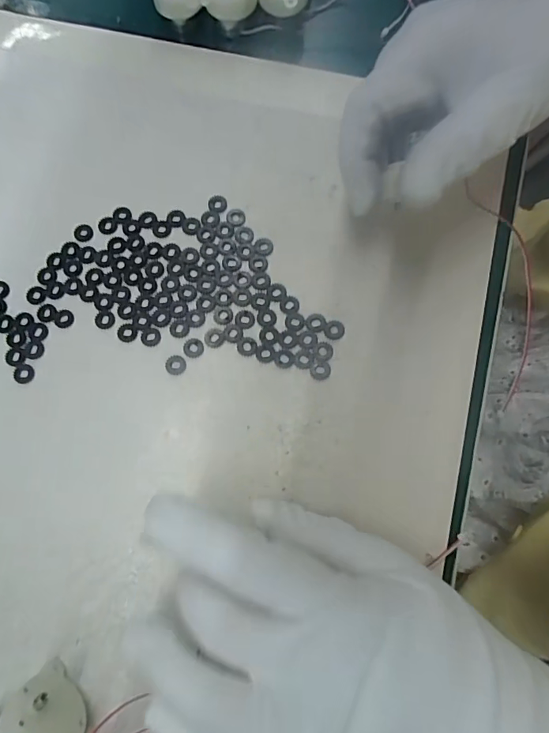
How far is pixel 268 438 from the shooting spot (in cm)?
22.8

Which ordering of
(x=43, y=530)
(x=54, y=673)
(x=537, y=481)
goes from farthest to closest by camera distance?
(x=537, y=481) → (x=43, y=530) → (x=54, y=673)

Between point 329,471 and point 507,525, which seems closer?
point 329,471

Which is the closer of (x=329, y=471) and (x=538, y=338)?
(x=329, y=471)

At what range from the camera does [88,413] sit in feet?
0.75

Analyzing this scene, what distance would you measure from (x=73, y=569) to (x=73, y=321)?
12.8cm

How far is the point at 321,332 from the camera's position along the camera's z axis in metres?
0.24

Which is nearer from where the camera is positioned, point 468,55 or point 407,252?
point 468,55

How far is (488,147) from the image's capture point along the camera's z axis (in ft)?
0.65

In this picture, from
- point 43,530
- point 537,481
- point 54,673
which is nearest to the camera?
point 54,673

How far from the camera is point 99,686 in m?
0.19

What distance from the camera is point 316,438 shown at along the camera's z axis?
0.23 meters

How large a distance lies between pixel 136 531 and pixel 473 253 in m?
0.23

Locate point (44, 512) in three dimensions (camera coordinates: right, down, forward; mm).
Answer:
(-114, 73, 212)

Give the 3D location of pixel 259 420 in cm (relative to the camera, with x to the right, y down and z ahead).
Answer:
(-0.8, 2.8, 23.1)

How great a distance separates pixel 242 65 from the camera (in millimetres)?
297

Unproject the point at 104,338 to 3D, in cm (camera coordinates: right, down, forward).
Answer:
(-9.2, -1.5, 23.7)

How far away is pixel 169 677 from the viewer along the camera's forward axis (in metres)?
0.16

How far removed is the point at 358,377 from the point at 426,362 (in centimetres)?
3.6

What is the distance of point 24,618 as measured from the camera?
19.8 cm

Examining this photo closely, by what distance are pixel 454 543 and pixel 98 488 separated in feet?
0.57

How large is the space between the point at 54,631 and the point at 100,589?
0.091 feet

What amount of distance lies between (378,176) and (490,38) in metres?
0.07
